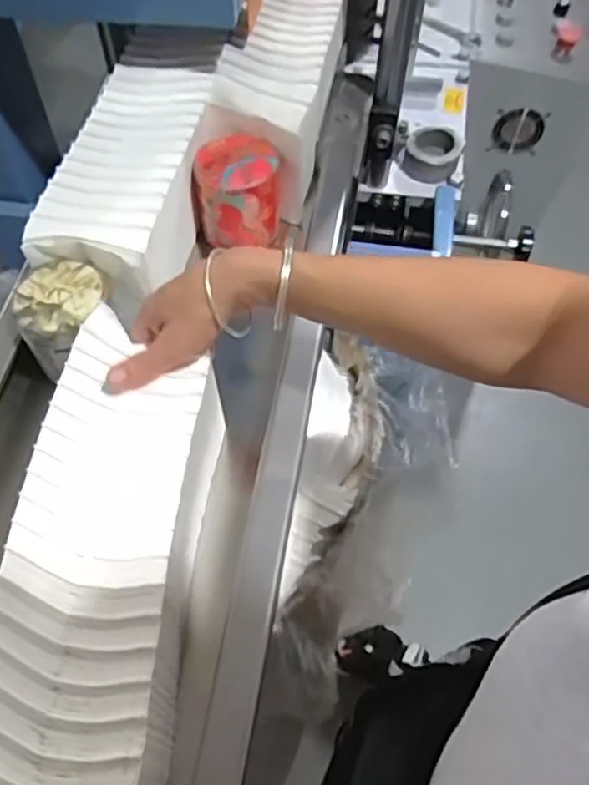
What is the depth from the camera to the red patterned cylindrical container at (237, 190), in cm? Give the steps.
Opposite edges: (238, 131), (238, 247)
Actual size across the view ≈ 12.0 cm
Size in the image = 247 - 131 = 116 px
Focal length ≈ 640 px
Depth = focal length × actual size / size in the image = 640 × 12.0 / 116 = 66.2 cm
